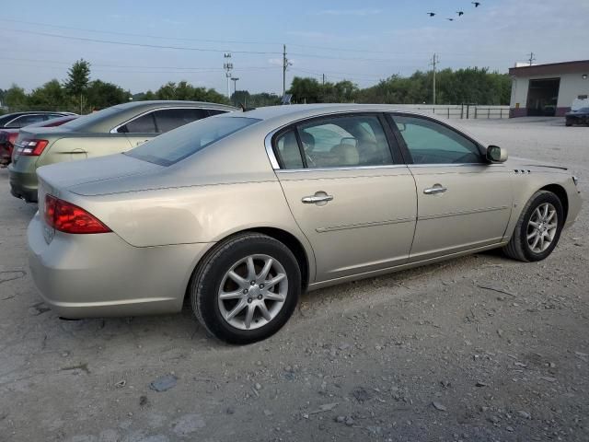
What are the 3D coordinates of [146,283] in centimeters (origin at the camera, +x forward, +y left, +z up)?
(295, 86, -36)

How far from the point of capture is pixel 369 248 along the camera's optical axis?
3674 millimetres

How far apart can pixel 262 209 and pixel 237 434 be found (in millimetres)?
1322

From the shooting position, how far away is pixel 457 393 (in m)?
2.71

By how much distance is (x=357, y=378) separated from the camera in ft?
9.39

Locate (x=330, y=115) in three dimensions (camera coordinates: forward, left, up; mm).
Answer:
(3715, -265, 768)

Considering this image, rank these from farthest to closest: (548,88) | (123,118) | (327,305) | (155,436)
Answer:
(548,88)
(123,118)
(327,305)
(155,436)

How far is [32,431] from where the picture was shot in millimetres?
2418

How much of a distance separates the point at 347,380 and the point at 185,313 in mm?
1456

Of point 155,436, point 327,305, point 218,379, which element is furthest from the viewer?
point 327,305

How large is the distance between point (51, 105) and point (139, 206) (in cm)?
4259

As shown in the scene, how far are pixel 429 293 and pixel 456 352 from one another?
3.18ft

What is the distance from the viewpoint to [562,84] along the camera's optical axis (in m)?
49.0

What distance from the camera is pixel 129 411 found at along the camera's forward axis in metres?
2.59

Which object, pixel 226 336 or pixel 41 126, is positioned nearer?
pixel 226 336

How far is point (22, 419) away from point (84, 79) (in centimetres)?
4461

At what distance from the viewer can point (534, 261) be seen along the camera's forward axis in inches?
188

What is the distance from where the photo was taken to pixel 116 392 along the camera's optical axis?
2752 millimetres

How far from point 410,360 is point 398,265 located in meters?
1.01

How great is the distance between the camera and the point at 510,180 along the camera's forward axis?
4.40 m

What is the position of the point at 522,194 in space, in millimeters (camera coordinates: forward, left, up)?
(4504, -2013, 232)

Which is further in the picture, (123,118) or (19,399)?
(123,118)

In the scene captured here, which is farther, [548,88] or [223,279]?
[548,88]
